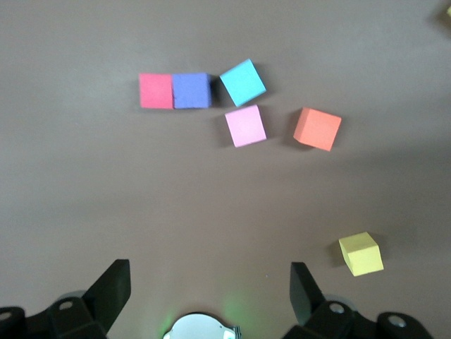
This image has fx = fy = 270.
Q: What is the Euclidean distance from the gripper fingertips to the light-blue block seen at (243, 84)?
A: 14.9 in
Q: What's the z-distance of the purple block seen at (192, 90) from the camera?
A: 18.9 in
Q: Is the purple block seen at (192, 90) on the left or right of the gripper as seen in the photo?
A: left
Q: How far ahead along the tool axis is the pink block seen at (244, 123) from the TCP?
A: 13.5 in
Q: Along the line the hand is pointing, how far ahead of the fingertips does the orange block seen at (317, 128) lie?
A: 13.3 in
Q: For the next grasp on the orange block seen at (317, 128), shift left or shift right?
A: right
Q: To get the tool pointing straight at the pink block seen at (244, 123), which way do I go and by how much?
A: right: 1.6 in; up: 4.7 in
